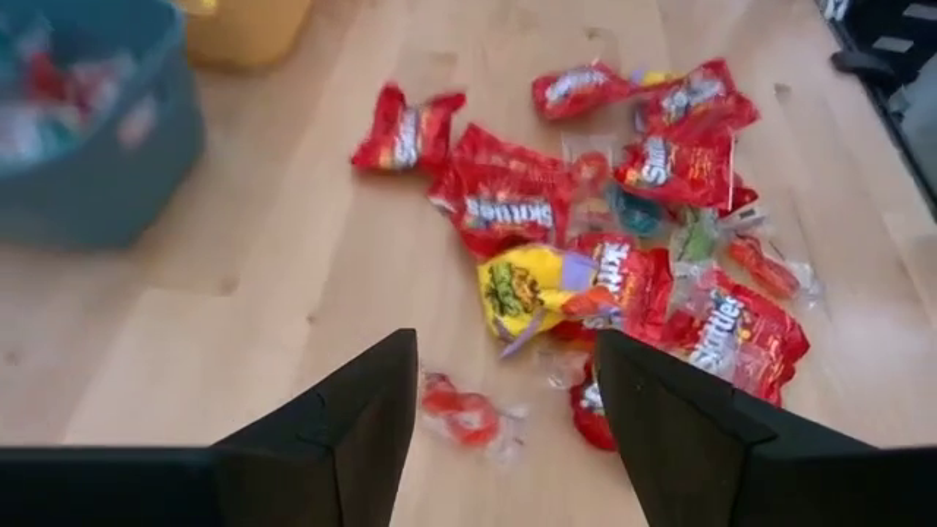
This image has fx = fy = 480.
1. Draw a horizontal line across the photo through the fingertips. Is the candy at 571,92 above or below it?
above
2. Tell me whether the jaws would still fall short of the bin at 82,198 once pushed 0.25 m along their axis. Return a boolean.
false
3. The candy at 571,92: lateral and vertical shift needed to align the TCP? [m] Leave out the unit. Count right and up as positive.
0.062, 0.058
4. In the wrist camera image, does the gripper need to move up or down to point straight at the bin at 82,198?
up
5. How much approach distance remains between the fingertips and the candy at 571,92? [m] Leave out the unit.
0.275
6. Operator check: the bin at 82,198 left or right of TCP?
left
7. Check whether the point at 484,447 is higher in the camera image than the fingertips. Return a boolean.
false
